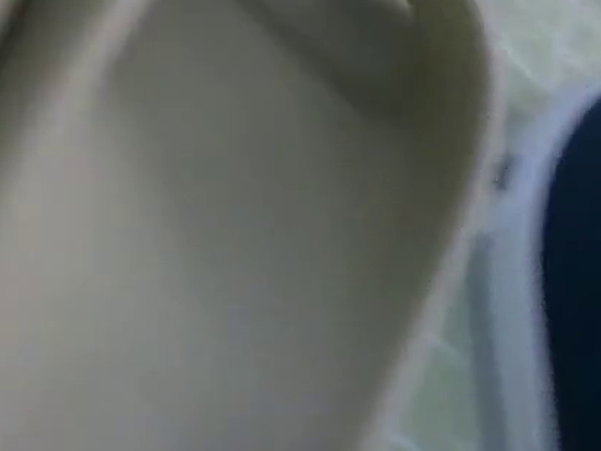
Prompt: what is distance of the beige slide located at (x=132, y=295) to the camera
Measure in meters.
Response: Approx. 0.234 m

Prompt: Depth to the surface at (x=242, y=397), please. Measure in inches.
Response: Approx. 9.4 in

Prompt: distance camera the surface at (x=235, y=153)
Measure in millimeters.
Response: Approx. 278 mm

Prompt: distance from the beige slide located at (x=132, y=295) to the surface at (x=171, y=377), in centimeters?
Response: Approx. 1.6 cm

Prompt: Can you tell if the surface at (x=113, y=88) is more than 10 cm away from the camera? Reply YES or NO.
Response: YES

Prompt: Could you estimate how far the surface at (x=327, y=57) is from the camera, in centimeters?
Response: Approx. 31.3 cm

